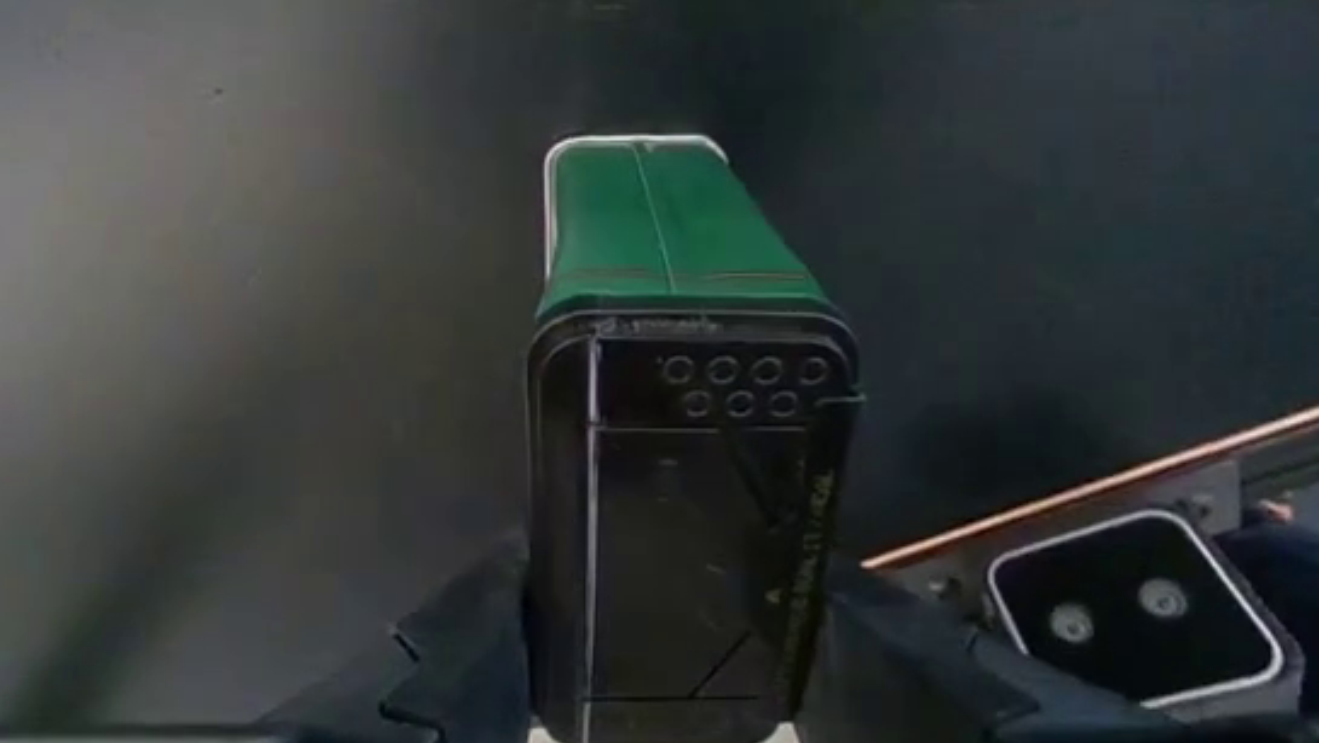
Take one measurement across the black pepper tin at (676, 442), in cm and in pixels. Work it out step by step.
Actual size ~ 3.1 cm
Edge pixels: (528, 441), (849, 445)
Size in the image = sqrt((849 - 528)**2 + (445 - 441)**2) = 321 px
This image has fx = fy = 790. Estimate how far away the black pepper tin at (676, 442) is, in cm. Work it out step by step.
Distance = focal length * actual size / size in the image = 790 * 3.1 / 321 = 7.6 cm
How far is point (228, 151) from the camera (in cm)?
14.2
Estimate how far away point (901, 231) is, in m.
0.149
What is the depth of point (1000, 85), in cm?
13.2
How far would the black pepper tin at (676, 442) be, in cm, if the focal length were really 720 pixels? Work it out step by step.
Distance = focal length * actual size / size in the image = 720 * 3.1 / 321 = 7.0 cm
